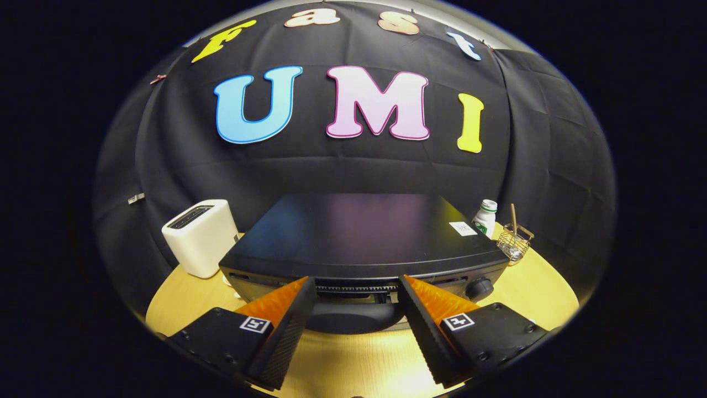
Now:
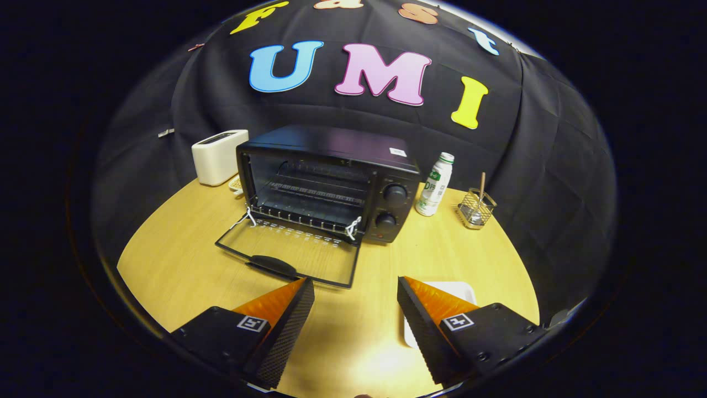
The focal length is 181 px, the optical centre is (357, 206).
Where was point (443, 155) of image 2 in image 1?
[485, 204]
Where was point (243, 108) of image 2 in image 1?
[216, 168]
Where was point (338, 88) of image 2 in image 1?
[330, 130]
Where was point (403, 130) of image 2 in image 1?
[413, 174]
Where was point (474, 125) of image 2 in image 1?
[478, 147]
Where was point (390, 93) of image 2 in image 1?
[392, 128]
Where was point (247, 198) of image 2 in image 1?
hidden
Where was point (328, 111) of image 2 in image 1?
[323, 163]
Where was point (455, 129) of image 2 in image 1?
[462, 157]
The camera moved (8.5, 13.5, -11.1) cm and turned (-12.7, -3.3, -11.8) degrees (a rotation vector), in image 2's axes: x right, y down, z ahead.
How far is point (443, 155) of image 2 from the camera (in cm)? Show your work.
Match in image 1: (485, 204)
Lens distortion: too large to triangulate
Depth by eye ≈ 41.6 cm
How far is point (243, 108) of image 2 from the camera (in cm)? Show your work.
Match in image 1: (216, 168)
Lens distortion: too large to triangulate
Depth by eye ≈ 54.9 cm
